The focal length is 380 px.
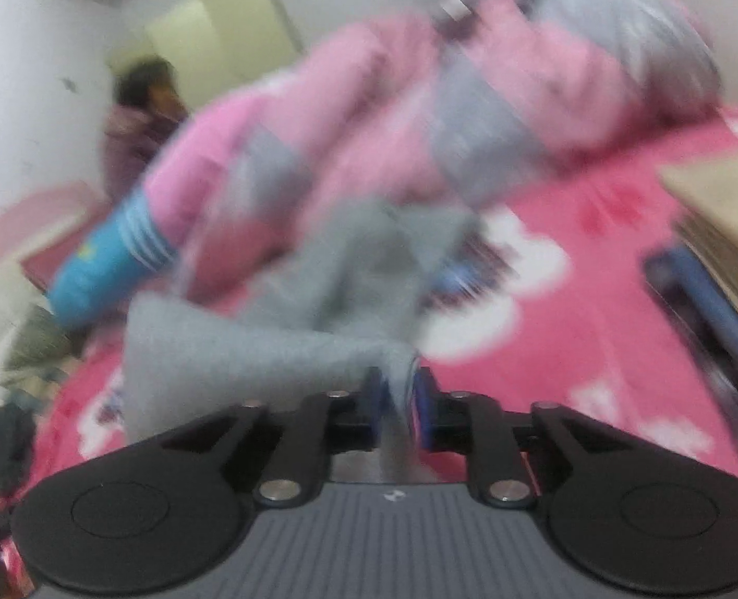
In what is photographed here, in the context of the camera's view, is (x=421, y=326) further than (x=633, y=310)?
Yes

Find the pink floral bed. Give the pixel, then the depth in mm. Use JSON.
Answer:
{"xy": [596, 339], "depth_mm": 260}

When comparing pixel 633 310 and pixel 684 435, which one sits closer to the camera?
pixel 684 435

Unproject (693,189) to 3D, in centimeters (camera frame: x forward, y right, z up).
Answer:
(16.7, 19.4, 6.5)

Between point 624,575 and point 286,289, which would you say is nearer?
point 624,575

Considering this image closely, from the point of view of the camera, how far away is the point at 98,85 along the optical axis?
1.637m

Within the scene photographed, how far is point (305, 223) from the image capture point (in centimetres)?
67.9

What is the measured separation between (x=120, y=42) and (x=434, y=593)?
3.127 meters

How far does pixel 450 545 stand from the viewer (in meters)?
0.047

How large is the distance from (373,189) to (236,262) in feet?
0.961

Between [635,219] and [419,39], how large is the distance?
584 millimetres

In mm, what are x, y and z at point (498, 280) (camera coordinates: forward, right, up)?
(388, 133, 19)

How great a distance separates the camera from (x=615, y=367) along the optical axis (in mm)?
230

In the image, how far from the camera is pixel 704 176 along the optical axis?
0.558 feet

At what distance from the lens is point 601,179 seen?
0.447 meters

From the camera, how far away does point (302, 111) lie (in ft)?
2.145

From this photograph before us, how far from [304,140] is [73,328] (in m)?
0.750

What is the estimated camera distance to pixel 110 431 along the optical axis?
500 millimetres
